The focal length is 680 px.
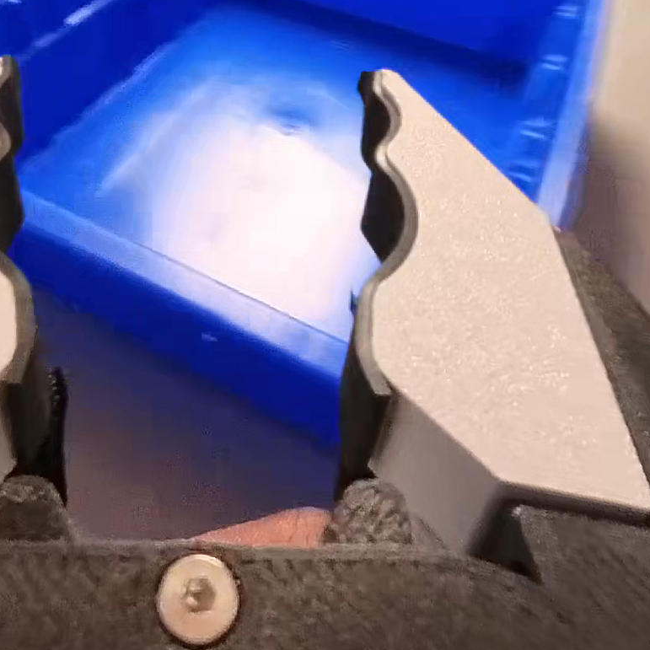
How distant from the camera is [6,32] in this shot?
9.23 inches

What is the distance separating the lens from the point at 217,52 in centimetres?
35.7

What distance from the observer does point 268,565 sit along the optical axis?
2.37 inches

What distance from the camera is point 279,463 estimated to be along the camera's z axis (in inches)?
9.08

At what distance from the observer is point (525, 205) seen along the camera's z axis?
0.103m

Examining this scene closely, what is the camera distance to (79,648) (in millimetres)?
53

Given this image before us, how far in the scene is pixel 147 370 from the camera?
238mm
